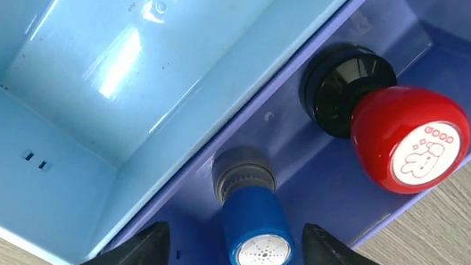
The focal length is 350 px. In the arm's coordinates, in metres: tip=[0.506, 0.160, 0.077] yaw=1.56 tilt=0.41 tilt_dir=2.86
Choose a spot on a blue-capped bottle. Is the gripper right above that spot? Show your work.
Blue-capped bottle: pixel (255, 226)
Going straight down, the gripper lands at: (233, 227)
Offset right in the picture ≈ 0.008 m
Offset up in the picture ≈ 0.007 m
Picture right, in the arm's axes = (cos(yaw), sin(yaw)) = (cos(1.56), sin(1.56)) = (0.011, 1.000)
Picture up, in the arm's axes = (-sin(yaw), cos(yaw)) = (-1.000, 0.011)
Move = offset right * picture right + offset up * picture up = 0.008 * (0.011, 1.000) + 0.007 * (-1.000, 0.011) = (-0.007, 0.008) m
Target = tip + move = (0.506, 0.160) + (-0.007, 0.008) = (0.499, 0.168) m
Length of the move = sqrt((-0.007)^2 + 0.008^2) = 0.011 m
Lined up (within 0.02 m)? 0.011 < 0.02, so yes
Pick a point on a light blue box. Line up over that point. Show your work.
Light blue box: pixel (132, 78)
Going straight down, the gripper lands at: (233, 227)
Offset right in the picture ≈ -0.043 m
Offset up in the picture ≈ 0.054 m
Picture right, in the arm's axes = (cos(yaw), sin(yaw)) = (cos(1.56), sin(1.56)) = (0.011, 1.000)
Picture up, in the arm's axes = (-sin(yaw), cos(yaw)) = (-1.000, 0.011)
Move = offset right * picture right + offset up * picture up = -0.043 * (0.011, 1.000) + 0.054 * (-1.000, 0.011) = (-0.054, -0.042) m
Target = tip + move = (0.506, 0.160) + (-0.054, -0.042) = (0.452, 0.118) m
Length of the move = sqrt((-0.054)^2 + (-0.042)^2) = 0.068 m
Lined up before moving (within 0.02 m)? 0.068 >= 0.02, so no
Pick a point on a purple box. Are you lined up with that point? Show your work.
Purple box: pixel (453, 69)
Going straight down, the gripper lands at: (233, 227)
Offset right in the picture ≈ 0.096 m
Offset up in the picture ≈ 0.061 m
Picture right, in the arm's axes = (cos(yaw), sin(yaw)) = (cos(1.56), sin(1.56)) = (0.011, 1.000)
Picture up, in the arm's axes = (-sin(yaw), cos(yaw)) = (-1.000, 0.011)
Move = offset right * picture right + offset up * picture up = 0.096 * (0.011, 1.000) + 0.061 * (-1.000, 0.011) = (-0.060, 0.097) m
Target = tip + move = (0.506, 0.160) + (-0.060, 0.097) = (0.446, 0.257) m
Length of the move = sqrt((-0.060)^2 + 0.097^2) = 0.114 m
Lined up (within 0.02 m)? 0.114 >= 0.02, so no
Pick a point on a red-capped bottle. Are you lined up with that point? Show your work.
Red-capped bottle: pixel (404, 137)
Going straight down, the gripper lands at: (233, 227)
Offset right in the picture ≈ 0.050 m
Offset up in the picture ≈ 0.049 m
Picture right, in the arm's axes = (cos(yaw), sin(yaw)) = (cos(1.56), sin(1.56)) = (0.011, 1.000)
Picture up, in the arm's axes = (-sin(yaw), cos(yaw)) = (-1.000, 0.011)
Move = offset right * picture right + offset up * picture up = 0.050 * (0.011, 1.000) + 0.049 * (-1.000, 0.011) = (-0.048, 0.051) m
Target = tip + move = (0.506, 0.160) + (-0.048, 0.051) = (0.458, 0.211) m
Length of the move = sqrt((-0.048)^2 + 0.051^2) = 0.070 m
Lined up (within 0.02 m)? 0.070 >= 0.02, so no
